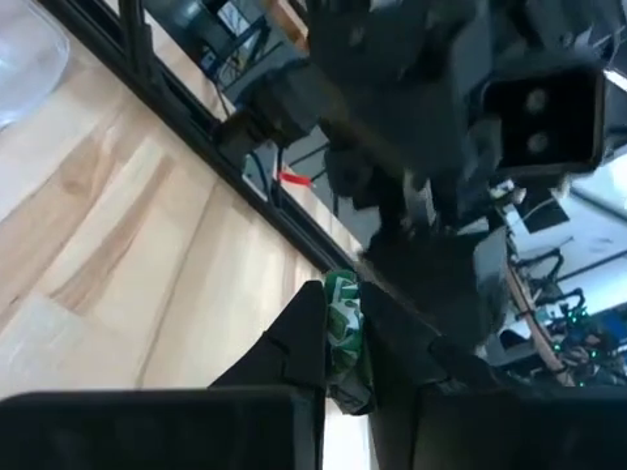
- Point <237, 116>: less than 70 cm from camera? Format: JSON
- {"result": true}
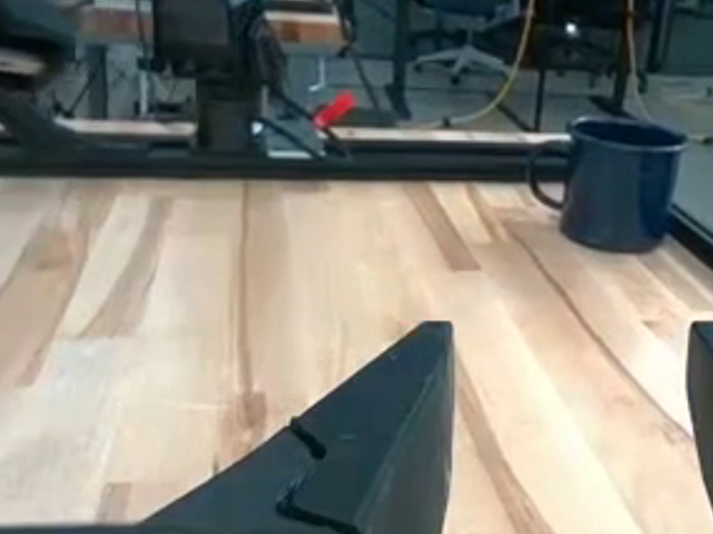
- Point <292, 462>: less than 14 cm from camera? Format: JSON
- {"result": true}
